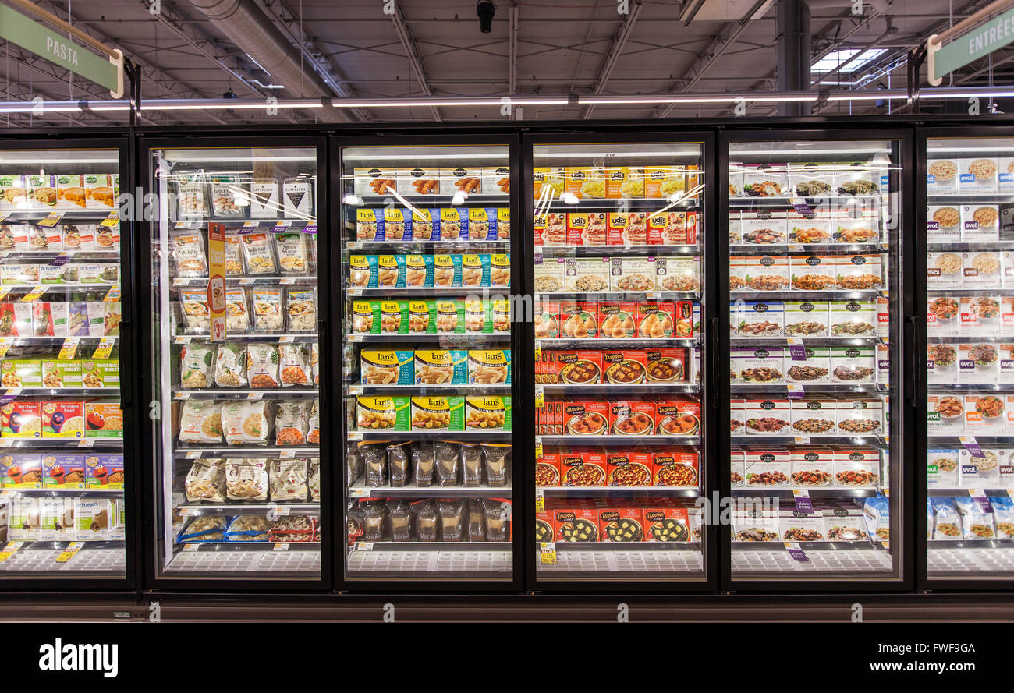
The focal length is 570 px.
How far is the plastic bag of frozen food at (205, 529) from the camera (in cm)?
332.4
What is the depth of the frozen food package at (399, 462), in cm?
337.3
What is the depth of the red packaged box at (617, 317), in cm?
331.2
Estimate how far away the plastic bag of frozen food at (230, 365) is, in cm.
331.1
